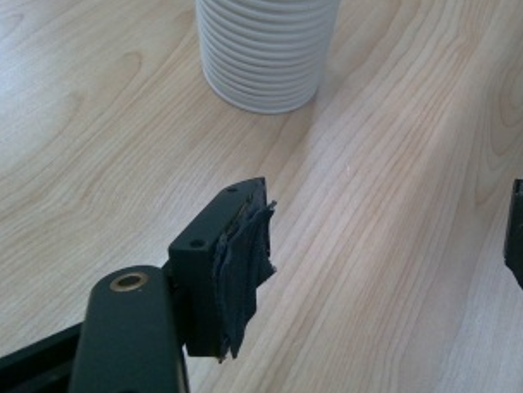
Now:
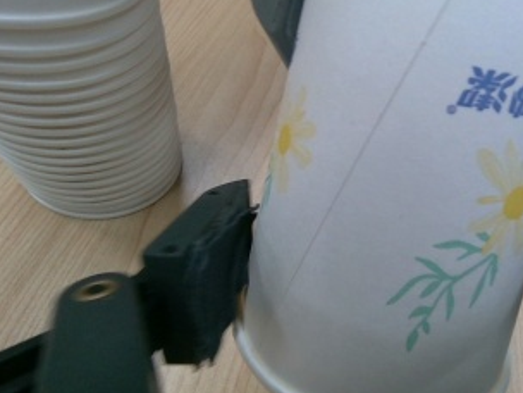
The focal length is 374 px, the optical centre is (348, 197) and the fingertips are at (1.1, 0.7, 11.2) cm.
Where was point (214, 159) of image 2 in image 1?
[344, 88]
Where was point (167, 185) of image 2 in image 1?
[306, 98]
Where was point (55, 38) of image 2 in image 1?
out of view
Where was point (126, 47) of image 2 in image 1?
out of view
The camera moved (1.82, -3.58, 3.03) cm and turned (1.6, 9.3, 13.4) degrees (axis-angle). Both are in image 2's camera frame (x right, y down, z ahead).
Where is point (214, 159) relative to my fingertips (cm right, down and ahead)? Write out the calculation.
Match in image 1: (344, 88)
Lens distortion: small
With the camera's turn undone = (344, 88) rotated by (-1.6, -9.3, -13.4) degrees = (259, 108)
Parallax in y = 108 - 159 = -51 px
Pixels from centre = 108 - 197 = -89 px
Depth = (focal length * move down - pixels from centre * move ahead) / parallax = (374 * (-3.58) - (-89) * 3.03) / (-51) = (-1338.92 - (-269.67)) / (-51) = -1069.25 / (-51) = 21.0 cm
Right of the camera = (x - centre x) * depth / focal length = (214 - 348) * 21.0 / 374 = -7.5 cm
Down from the camera = (y - centre y) * depth / focal length = (159 - 197) * 21.0 / 374 = -2.1 cm
From the fingertips = (right, down, depth) - fingertips = (-7.5, -2.1, 21.0) - (1.1, 0.7, 11.2) = (-8.6, -2.8, 9.8) cm
Between the fingers? no
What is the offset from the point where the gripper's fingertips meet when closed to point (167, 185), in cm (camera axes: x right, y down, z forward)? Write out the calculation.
Match in image 1: (306, 98)
Lens distortion: small
With the camera's turn undone = (306, 98) rotated by (-1.6, -9.3, -13.4) degrees = (222, 126)
Parallax in y = 126 - 185 = -59 px
Pixels from centre = 126 - 197 = -71 px
Depth = (focal length * move down - pixels from centre * move ahead) / parallax = (374 * (-3.58) - (-71) * 3.03) / (-59) = (-1338.92 - (-215.13)) / (-59) = -1123.79 / (-59) = 19.0 cm
Right of the camera = (x - centre x) * depth / focal length = (167 - 348) * 19.0 / 374 = -9.2 cm
Down from the camera = (y - centre y) * depth / focal length = (185 - 197) * 19.0 / 374 = -0.6 cm
From the fingertips = (right, down, depth) - fingertips = (-9.2, -0.6, 19.0) - (1.1, 0.7, 11.2) = (-10.3, -1.3, 7.8) cm
Between the fingers? no
